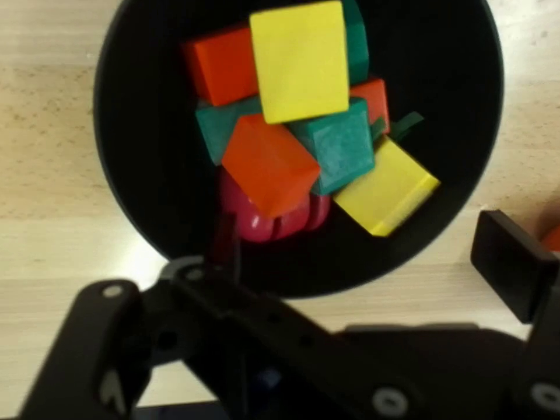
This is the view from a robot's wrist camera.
The vector from pixel 134,80 to the green block located at 344,146 has a length of nine centimetres.
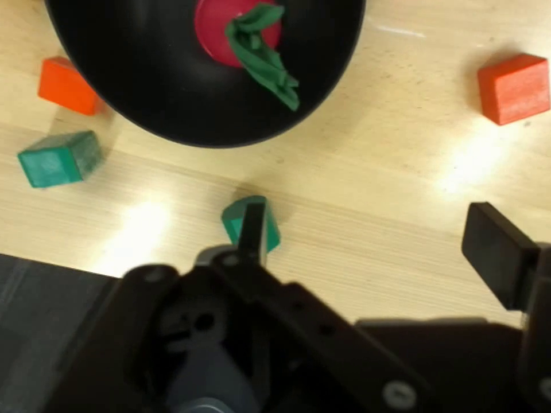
The vector from pixel 337,22 to pixel 546,42 has a length of sixteen centimetres.
